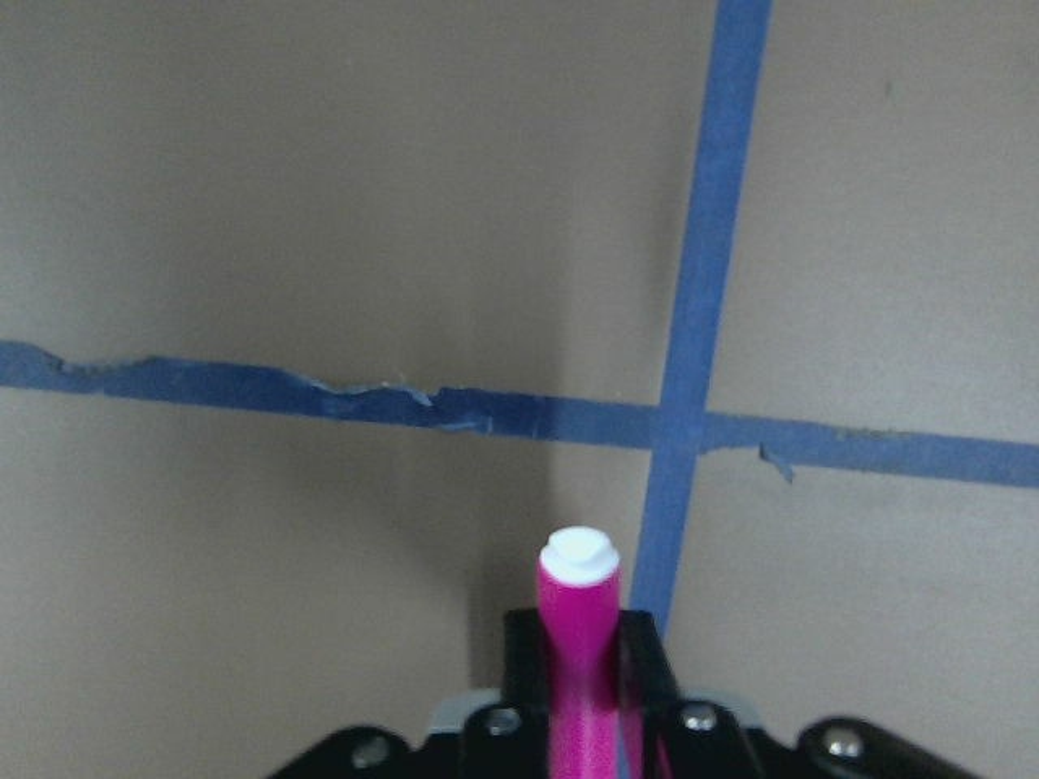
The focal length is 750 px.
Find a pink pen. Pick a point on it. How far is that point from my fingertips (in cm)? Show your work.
Where the fingertips would meet: pixel (580, 666), depth ≈ 16.0 cm
Pink pen: pixel (578, 601), depth ≈ 14.0 cm
Ahead = object depth - fingertip depth = 14.0 - 16.0 = -2.0 cm
Right of the fingertips ≈ -0.2 cm
Down from the fingertips ≈ -2.0 cm
Straight-line distance = √(ahead² + right² + down²) = √((-2.0)² + (-0.2)² + (-2.0)²) = 2.8 cm
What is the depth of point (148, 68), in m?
0.138
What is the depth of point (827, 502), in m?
0.163
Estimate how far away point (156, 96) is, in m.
0.139
